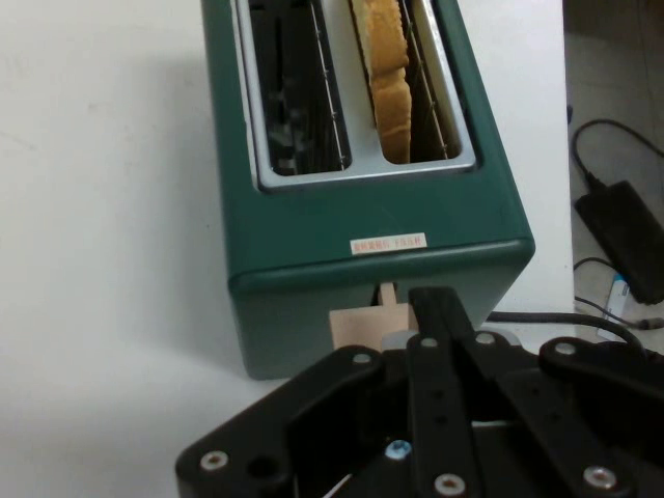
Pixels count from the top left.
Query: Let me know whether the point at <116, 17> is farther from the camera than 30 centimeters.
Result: Yes
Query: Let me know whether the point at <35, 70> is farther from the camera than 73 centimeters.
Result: No
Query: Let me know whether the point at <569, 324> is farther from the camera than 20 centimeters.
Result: Yes
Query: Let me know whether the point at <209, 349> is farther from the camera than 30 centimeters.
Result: Yes
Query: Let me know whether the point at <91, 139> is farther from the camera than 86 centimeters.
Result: No
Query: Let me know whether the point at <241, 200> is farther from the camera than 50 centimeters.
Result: No
